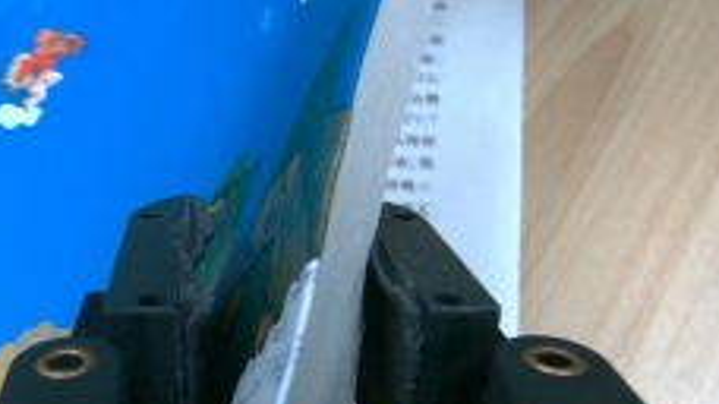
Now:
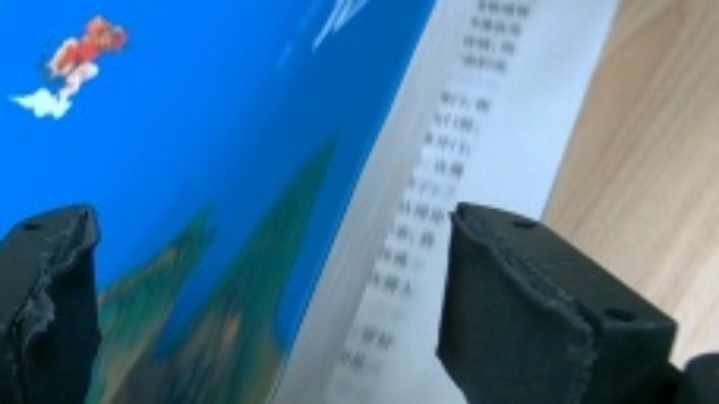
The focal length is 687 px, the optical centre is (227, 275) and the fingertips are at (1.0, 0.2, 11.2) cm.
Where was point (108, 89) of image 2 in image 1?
[75, 94]
